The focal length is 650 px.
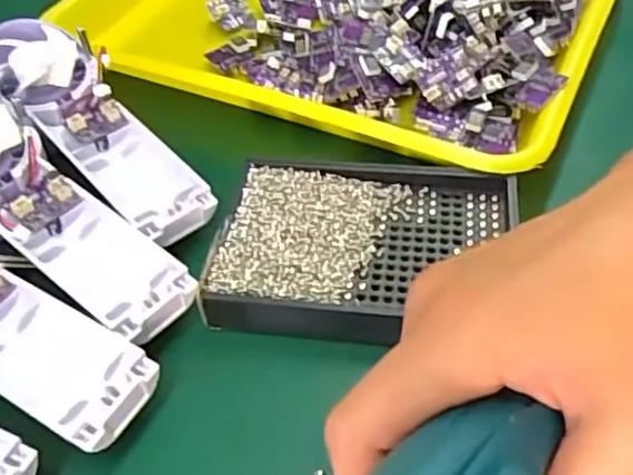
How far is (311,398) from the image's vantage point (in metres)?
0.286

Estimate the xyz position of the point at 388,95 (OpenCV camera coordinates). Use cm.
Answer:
(4.1, -8.1, 37.0)

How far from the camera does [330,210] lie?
0.315 metres

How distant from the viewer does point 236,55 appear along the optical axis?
0.413 metres

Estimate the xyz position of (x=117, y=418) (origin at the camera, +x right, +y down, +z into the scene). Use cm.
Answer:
(-7.6, 6.9, 24.8)

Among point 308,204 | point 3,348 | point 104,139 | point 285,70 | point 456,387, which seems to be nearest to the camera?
point 456,387

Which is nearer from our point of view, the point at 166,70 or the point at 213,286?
the point at 213,286

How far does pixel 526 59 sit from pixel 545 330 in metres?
0.248

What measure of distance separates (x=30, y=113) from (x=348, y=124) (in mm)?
176

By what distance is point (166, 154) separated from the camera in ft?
1.108

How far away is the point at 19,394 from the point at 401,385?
0.570ft

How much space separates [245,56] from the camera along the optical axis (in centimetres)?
41.3

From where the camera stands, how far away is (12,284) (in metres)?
0.286

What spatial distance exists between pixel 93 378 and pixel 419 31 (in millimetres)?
269

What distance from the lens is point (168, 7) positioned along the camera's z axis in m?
0.503

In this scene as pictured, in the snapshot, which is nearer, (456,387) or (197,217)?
(456,387)

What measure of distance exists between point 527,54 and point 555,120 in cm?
6.1

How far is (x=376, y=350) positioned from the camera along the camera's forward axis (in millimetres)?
285

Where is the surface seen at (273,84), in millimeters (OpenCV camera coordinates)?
(-26, -93, 394)

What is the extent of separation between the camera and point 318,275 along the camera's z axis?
29.2cm

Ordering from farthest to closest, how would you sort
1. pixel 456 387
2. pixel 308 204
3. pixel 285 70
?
pixel 285 70 > pixel 308 204 > pixel 456 387

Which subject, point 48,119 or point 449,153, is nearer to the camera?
point 449,153
